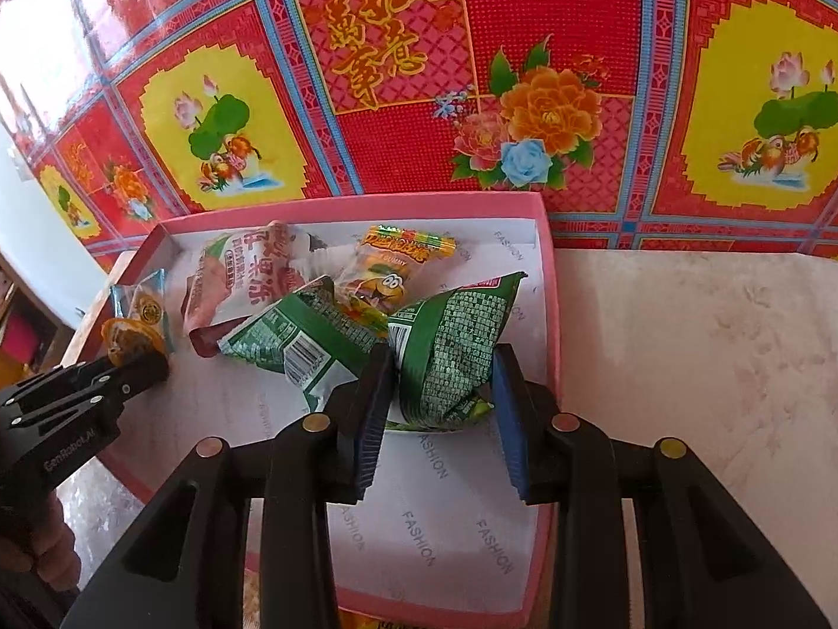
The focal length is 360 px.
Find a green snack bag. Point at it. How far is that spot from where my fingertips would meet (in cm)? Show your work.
Where the fingertips would meet: pixel (448, 360), depth ~ 12.9 cm
Green snack bag: pixel (442, 340), depth ~ 11.3 cm
Forward = object depth - fingertip depth = 11.3 - 12.9 = -1.6 cm
Right of the fingertips ~ -0.2 cm
Down from the fingertips ~ -1.1 cm
Distance = sqrt(forward**2 + right**2 + down**2) = sqrt((-1.6)**2 + (-0.2)**2 + (-1.1)**2) = 2.0 cm
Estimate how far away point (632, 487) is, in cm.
6.2
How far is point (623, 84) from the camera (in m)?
0.12
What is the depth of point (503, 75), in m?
0.12
